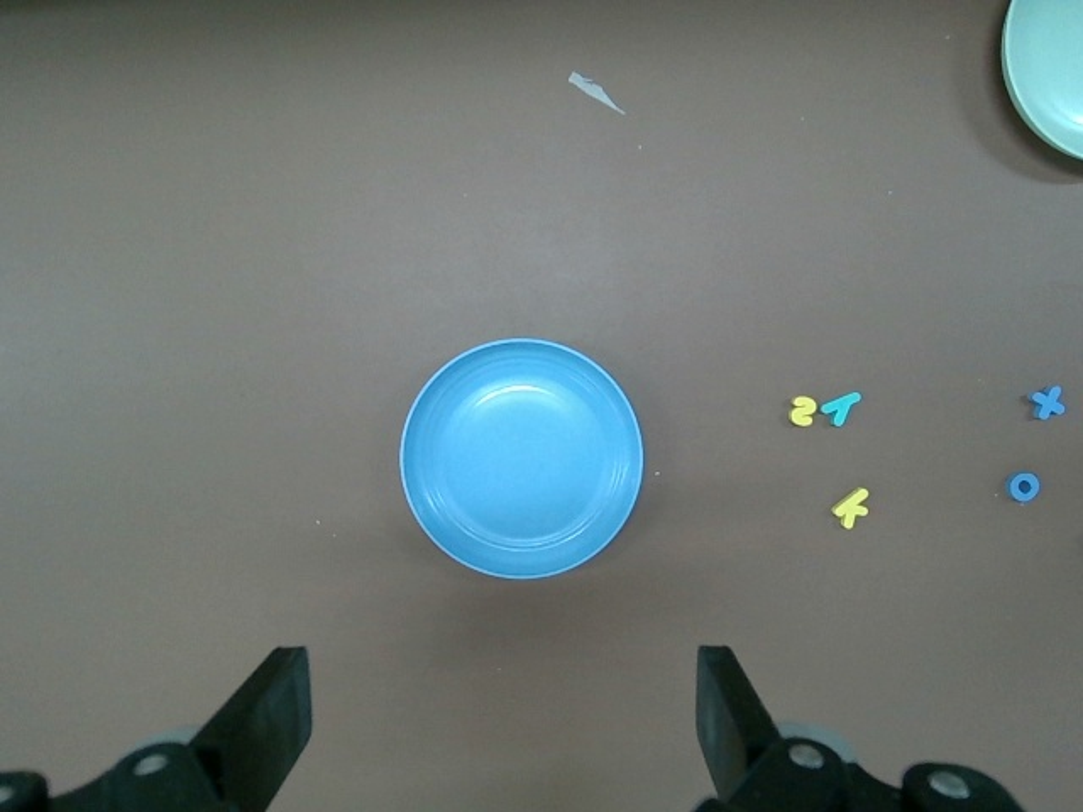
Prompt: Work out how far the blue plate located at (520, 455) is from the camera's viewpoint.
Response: approx. 55.2 cm

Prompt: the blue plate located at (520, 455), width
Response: approx. 19.7 cm

